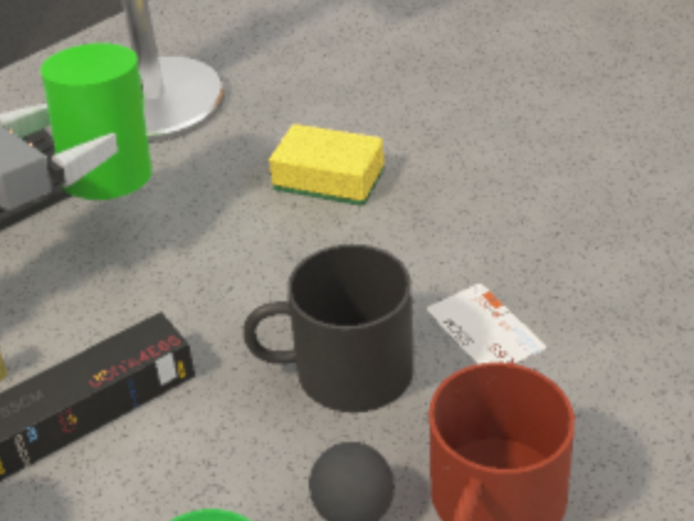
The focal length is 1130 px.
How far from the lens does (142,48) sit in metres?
1.11

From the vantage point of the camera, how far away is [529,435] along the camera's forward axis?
31.62 inches

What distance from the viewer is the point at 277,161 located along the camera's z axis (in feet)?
3.36

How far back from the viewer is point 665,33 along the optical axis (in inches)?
47.80

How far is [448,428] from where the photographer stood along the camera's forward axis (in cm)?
78.9

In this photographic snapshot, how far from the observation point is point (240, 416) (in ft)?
2.79

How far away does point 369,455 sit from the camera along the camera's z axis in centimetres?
74.9

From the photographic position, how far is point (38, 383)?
83.1cm

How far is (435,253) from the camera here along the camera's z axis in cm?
97.3
